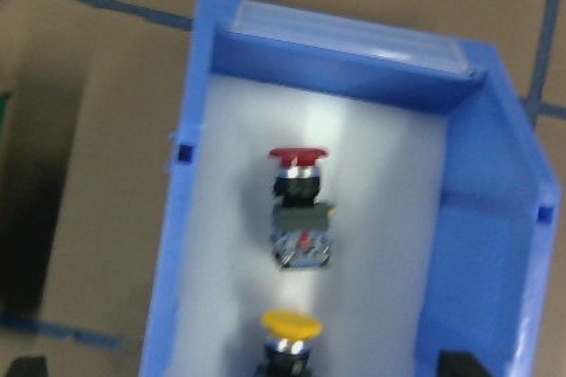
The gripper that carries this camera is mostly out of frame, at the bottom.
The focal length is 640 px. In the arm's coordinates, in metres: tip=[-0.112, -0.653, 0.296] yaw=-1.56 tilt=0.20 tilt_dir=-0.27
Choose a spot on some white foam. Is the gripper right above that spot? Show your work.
White foam: pixel (383, 167)
Where the gripper would land: (190, 257)
Error right in the picture ≈ 0.134 m
Error up in the picture ≈ 0.058 m
Picture right, in the arm's axes = (cos(yaw), sin(yaw)) = (cos(-1.56), sin(-1.56)) = (0.011, -1.000)
Picture up, in the arm's axes = (-sin(yaw), cos(yaw)) = (1.000, 0.011)
Move = error right × picture right + error up × picture up = 0.134 × (0.011, -1.000) + 0.058 × (1.000, 0.011) = (0.059, -0.133) m
New position = tip + move = (-0.112, -0.653) + (0.059, -0.133) = (-0.053, -0.786) m
Length of the move = √(0.059² + (-0.133)²) = 0.145 m
Lined up (within 0.02 m)? 0.145 ≥ 0.02, so no
